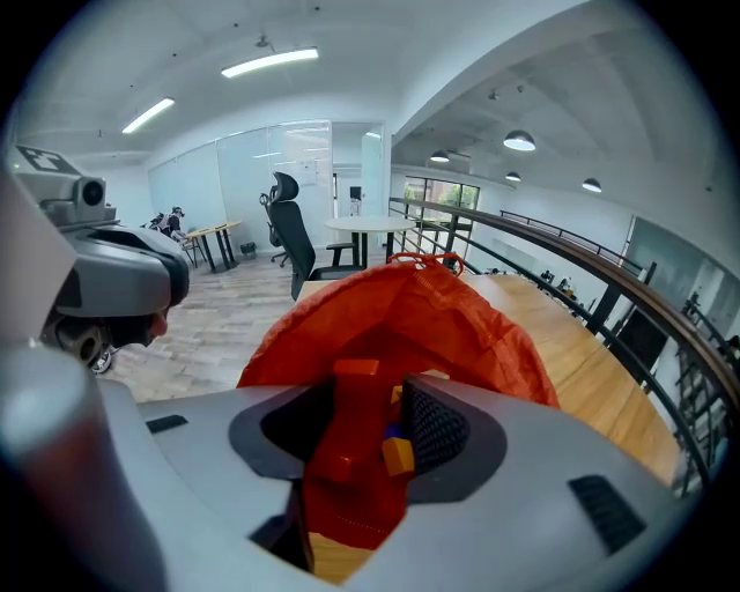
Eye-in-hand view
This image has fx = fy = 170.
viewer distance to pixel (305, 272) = 1.13 m.
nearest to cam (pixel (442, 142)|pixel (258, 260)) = Pixel (258, 260).
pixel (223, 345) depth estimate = 1.26 m.
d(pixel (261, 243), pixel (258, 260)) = 0.55 m.
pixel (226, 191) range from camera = 2.66 m.
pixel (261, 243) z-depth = 3.29 m.
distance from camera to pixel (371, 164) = 3.19 m.
